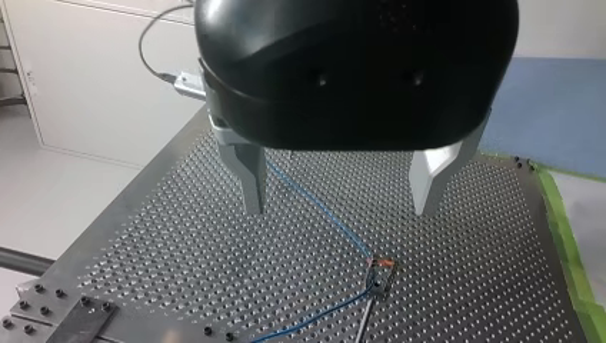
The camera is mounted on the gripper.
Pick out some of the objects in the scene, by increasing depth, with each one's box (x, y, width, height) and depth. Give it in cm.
1. metal rod: [0, 247, 54, 29]; 67.0 cm
2. white cabinet: [4, 0, 198, 166]; 176.4 cm
3. metal rod: [0, 96, 27, 11]; 213.1 cm

